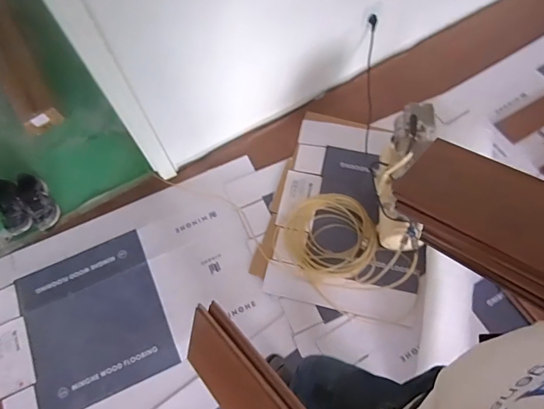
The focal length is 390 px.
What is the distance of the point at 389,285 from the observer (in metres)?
1.53

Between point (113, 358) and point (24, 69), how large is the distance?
1519mm

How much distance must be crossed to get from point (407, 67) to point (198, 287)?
1.57 meters

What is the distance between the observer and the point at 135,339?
1.50 meters

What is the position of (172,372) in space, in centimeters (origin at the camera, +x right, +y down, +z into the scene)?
(-37.7, 63.6, 144.0)

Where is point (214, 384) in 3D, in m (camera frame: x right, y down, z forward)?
(-0.099, 0.310, 0.658)

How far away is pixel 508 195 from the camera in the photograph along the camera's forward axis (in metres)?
0.48

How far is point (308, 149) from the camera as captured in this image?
6.008 feet

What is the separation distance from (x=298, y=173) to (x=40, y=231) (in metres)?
1.21

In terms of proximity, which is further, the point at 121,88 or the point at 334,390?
the point at 121,88

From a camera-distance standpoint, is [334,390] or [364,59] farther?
[364,59]

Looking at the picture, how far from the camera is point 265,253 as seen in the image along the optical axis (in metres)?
1.61

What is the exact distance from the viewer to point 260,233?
164.9 centimetres

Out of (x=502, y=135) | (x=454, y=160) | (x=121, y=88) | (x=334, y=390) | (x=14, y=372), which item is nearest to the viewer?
(x=454, y=160)

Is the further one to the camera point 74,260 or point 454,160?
point 74,260

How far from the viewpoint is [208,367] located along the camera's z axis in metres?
0.67

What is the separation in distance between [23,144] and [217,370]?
1981mm

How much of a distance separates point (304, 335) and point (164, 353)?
0.54m

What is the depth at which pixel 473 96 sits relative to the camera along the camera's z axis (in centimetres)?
195.2

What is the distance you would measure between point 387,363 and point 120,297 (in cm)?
109.1

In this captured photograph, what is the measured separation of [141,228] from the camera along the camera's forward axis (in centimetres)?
167.9

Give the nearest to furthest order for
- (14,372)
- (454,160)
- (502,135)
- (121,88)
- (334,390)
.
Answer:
(454,160)
(334,390)
(121,88)
(14,372)
(502,135)

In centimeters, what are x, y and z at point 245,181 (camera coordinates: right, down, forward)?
(-11.9, -10.1, 174.4)
